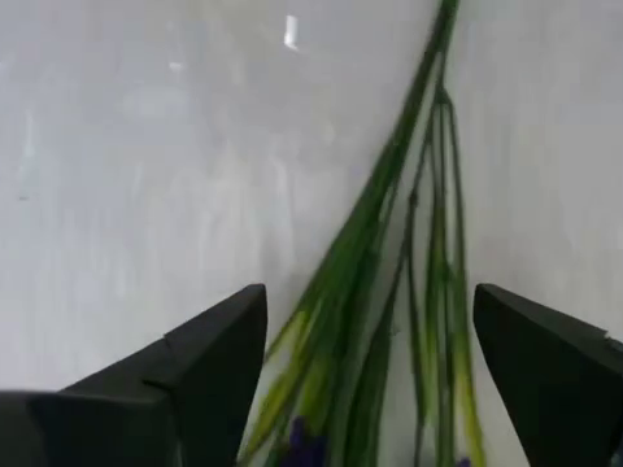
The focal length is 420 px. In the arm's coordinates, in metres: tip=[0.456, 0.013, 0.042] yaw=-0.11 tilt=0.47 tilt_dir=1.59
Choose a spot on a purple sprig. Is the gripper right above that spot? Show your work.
Purple sprig: at (370, 396)
Spot straight below the gripper: (371, 305)
Offset right in the picture ≈ -0.001 m
Offset up in the picture ≈ -0.031 m
Picture right, in the arm's axes = (cos(yaw), sin(yaw)) = (cos(-0.11), sin(-0.11)) = (0.994, -0.110)
Picture up, in the arm's axes = (-sin(yaw), cos(yaw)) = (0.110, 0.994)
Move = offset right × picture right + offset up × picture up = -0.001 × (0.994, -0.110) + (-0.031) × (0.110, 0.994) = (-0.004, -0.031) m
New position = tip + move = (0.456, 0.013) + (-0.004, -0.031) = (0.452, -0.018) m
Distance to move = √((-0.004)² + (-0.031)²) = 0.031 m
Lined up (within 0.02 m)? 0.031 ≥ 0.02, so no
